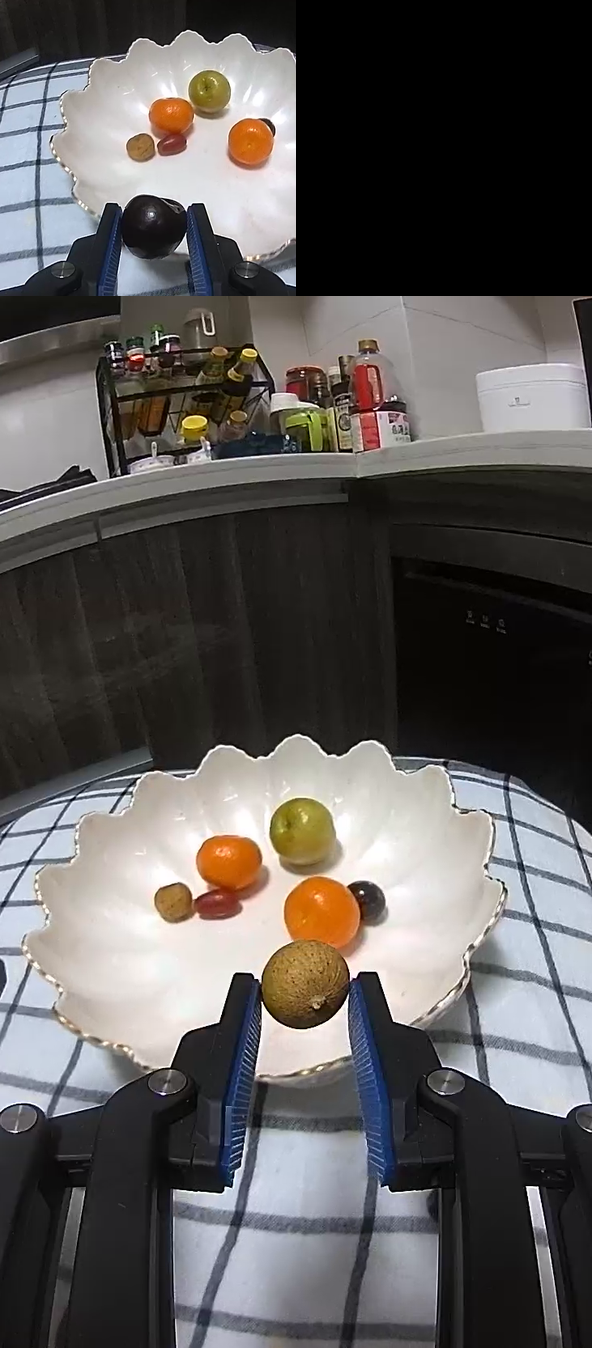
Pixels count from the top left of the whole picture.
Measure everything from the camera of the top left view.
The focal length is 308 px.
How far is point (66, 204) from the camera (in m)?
0.281
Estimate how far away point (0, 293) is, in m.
0.072
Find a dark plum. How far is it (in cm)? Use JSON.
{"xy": [152, 228], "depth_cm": 10.8}
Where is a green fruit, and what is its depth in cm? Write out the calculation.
Pixel: (208, 90)
Opposite edges: (200, 72), (220, 114)
Apparent size = sqrt((220 - 200)**2 + (114 - 72)**2) = 47 px
Actual size ~ 5.1 cm
Depth = focal length * actual size / apparent size = 308 * 5.1 / 47 = 33.4 cm
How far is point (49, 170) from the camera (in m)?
0.310
